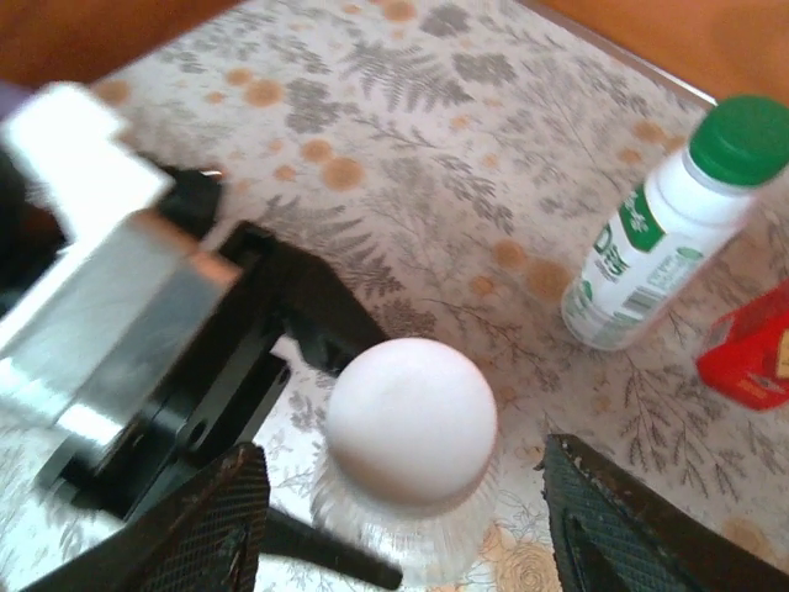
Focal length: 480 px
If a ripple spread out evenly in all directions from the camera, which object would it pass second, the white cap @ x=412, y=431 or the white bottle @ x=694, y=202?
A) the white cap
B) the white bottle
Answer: B
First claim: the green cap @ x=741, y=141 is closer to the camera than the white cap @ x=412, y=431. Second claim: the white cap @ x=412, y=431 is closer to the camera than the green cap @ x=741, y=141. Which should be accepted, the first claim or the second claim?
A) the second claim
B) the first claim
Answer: A
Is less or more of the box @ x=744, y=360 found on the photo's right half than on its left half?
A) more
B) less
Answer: A
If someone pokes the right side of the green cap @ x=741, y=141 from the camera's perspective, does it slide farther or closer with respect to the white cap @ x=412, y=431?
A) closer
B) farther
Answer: A
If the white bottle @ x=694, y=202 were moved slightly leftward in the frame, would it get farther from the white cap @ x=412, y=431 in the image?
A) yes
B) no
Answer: B
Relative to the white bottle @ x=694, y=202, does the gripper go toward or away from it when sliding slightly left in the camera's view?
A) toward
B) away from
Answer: B
